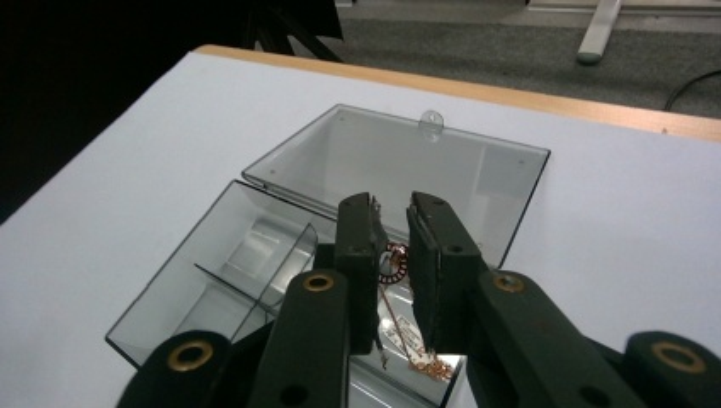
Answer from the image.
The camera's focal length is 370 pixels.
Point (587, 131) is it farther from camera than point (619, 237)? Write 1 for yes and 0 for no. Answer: 1
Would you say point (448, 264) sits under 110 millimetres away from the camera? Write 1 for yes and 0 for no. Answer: 1
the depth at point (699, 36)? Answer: 1148 millimetres
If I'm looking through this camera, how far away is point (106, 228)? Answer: 332 millimetres
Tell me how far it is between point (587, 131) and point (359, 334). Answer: 267 millimetres
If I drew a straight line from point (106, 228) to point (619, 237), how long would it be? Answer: 403 millimetres
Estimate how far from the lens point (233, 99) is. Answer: 399 millimetres
